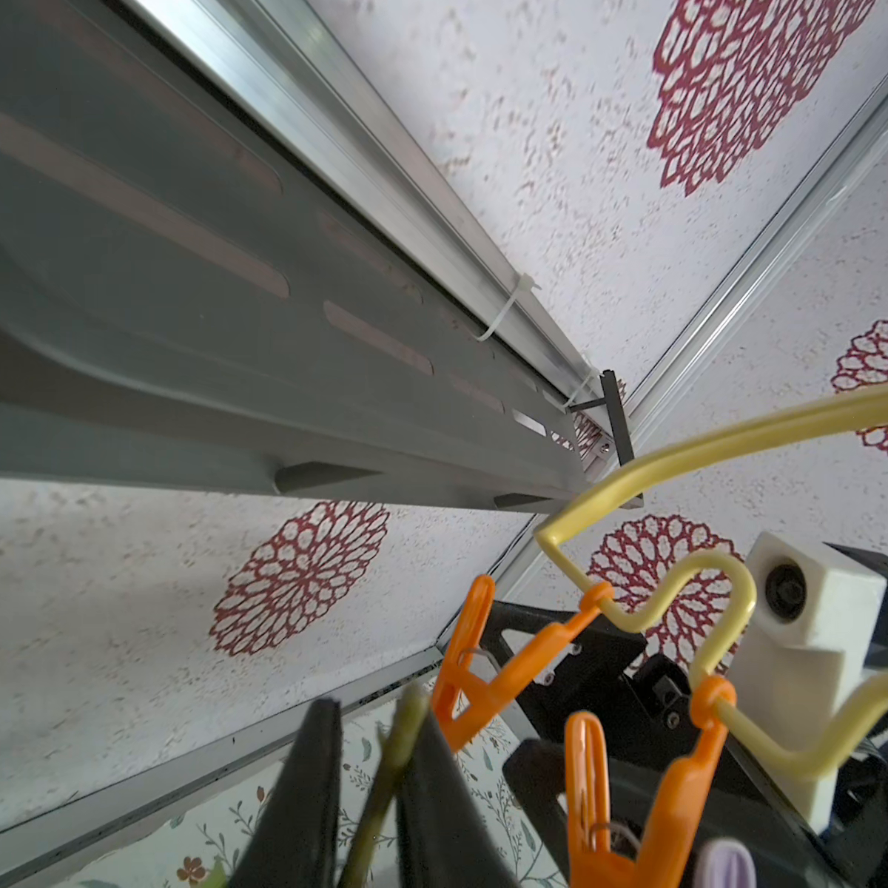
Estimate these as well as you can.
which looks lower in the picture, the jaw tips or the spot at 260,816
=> the spot at 260,816
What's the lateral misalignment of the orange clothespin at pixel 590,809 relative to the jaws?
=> right 5.8cm
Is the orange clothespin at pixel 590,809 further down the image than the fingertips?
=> yes
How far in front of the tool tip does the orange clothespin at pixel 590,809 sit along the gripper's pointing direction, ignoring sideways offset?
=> ~1.7cm
